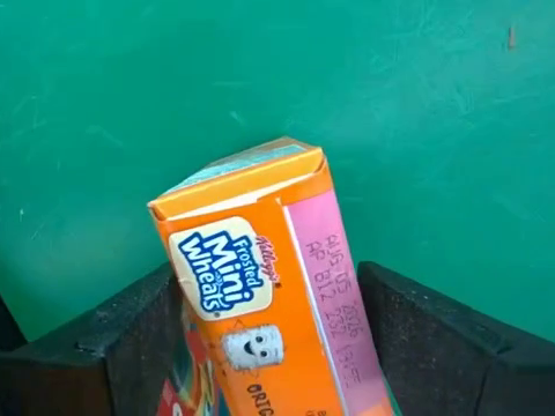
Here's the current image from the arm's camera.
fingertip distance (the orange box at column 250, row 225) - 3.2 centimeters
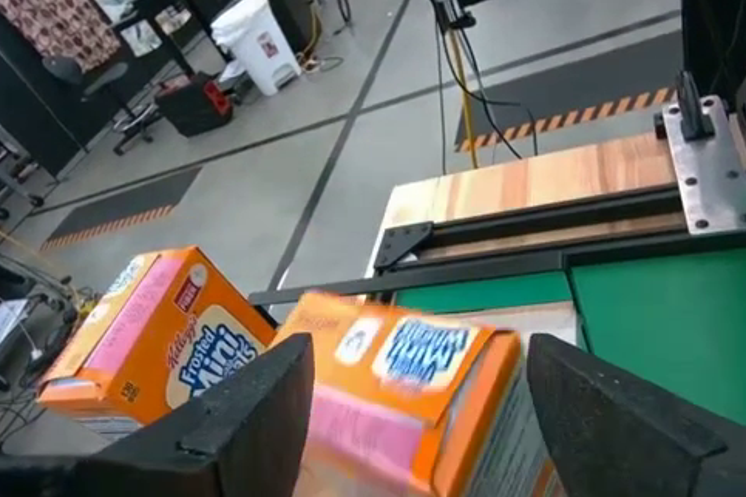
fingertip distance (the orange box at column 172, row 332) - 13.1 centimeters
